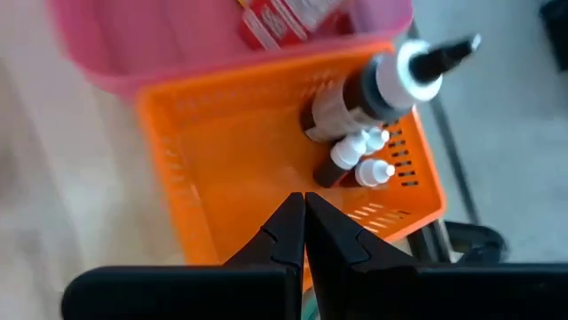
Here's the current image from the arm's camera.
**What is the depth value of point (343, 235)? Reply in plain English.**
Close to 7.1 cm.

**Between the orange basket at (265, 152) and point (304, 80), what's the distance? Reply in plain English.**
That's roughly 5.6 cm.

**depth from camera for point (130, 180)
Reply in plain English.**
17.0 cm or so.

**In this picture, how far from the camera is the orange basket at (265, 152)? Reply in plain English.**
Its depth is about 20.0 cm.

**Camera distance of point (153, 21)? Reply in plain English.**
Around 18.6 cm.

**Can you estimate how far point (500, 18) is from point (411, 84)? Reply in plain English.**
roughly 191.3 cm

